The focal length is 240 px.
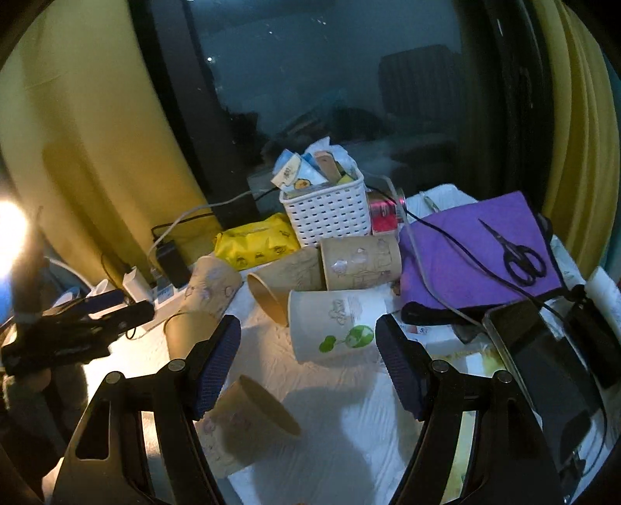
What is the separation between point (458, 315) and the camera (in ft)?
0.633

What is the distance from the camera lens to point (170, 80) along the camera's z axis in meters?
0.253

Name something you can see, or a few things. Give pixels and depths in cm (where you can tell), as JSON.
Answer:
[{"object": "purple folder", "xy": [477, 248], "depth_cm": 22.3}, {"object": "brown cup", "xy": [248, 419], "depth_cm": 13.1}, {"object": "white perforated basket", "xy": [326, 213], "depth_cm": 28.0}, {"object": "yellow wipes pack", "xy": [256, 241], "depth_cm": 32.9}, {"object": "tablet", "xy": [543, 357]}]

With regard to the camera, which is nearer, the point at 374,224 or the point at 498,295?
the point at 498,295

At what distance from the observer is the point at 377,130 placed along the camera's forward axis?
0.486 metres

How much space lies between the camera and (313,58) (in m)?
0.351

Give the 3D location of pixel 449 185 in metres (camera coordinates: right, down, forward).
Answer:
(0.284, -0.137, 0.407)

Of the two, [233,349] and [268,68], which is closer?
[233,349]

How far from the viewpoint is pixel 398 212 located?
0.970 feet

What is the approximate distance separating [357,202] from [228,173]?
22.8 cm

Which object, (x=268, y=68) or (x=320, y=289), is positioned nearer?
(x=320, y=289)

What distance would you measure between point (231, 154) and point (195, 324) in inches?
10.88

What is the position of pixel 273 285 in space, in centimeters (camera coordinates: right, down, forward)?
(-3.5, 3.3, 24.3)

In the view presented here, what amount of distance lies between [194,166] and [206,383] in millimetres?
360

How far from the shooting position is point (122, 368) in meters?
0.265

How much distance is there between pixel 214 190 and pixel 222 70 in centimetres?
21.6

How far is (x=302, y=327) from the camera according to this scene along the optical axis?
191 mm

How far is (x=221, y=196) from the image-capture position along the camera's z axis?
1.229 feet
